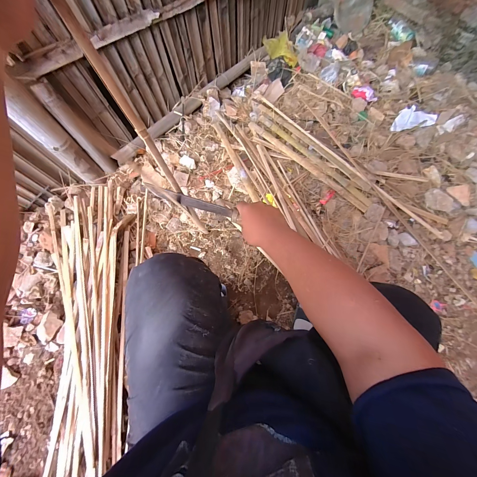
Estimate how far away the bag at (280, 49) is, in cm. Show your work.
Edges: (279, 32), (295, 66)
True size ~ 17.4 cm
Size in the image = sqrt((295 - 279)**2 + (66 - 32)**2) = 38 px
Focal length ~ 230 px
Depth = focal length * true size / size in the image = 230 * 17.4 / 38 = 105.3 cm
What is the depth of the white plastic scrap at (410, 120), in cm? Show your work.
Edges: (390, 126), (437, 117)
True size ~ 19.8 cm
Size in the image = sqrt((437 - 390)**2 + (126 - 117)**2) = 48 px
Depth = focal length * true size / size in the image = 230 * 19.8 / 48 = 94.9 cm
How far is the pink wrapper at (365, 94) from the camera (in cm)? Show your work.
Edges: (351, 92), (376, 99)
True size ~ 11.1 cm
Size in the image = sqrt((376 - 351)**2 + (99 - 92)**2) = 26 px
Depth = focal length * true size / size in the image = 230 * 11.1 / 26 = 98.2 cm
